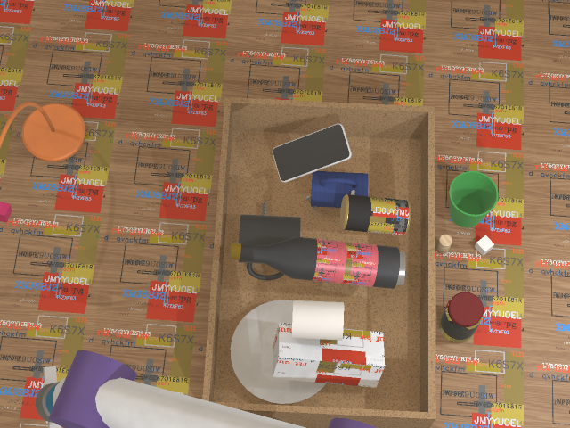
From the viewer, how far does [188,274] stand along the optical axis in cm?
218.7

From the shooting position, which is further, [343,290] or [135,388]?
[343,290]

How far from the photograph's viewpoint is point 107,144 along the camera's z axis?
7.506 ft

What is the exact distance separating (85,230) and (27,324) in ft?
0.694

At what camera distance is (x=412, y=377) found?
2.113 metres

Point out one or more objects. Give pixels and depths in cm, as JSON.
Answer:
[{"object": "box", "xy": [329, 358], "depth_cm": 201.6}, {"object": "mug", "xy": [336, 187], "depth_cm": 217.8}]

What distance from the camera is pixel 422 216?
220.3 cm

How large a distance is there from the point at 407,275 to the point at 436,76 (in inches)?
17.33

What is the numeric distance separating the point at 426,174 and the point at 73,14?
81.7 cm

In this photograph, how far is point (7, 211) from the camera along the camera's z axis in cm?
194.5

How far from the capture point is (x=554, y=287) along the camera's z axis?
2.186 meters

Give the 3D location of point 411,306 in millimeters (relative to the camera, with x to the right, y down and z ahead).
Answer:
(239, 174, 2165)

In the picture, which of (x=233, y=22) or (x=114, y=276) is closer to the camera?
(x=114, y=276)

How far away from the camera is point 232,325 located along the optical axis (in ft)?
7.043

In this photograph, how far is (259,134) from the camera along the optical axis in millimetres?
2298

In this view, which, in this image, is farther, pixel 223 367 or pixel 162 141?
pixel 162 141

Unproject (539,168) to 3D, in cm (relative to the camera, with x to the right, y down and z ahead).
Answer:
(50.4, -8.9, 227.9)

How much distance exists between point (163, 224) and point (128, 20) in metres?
0.464
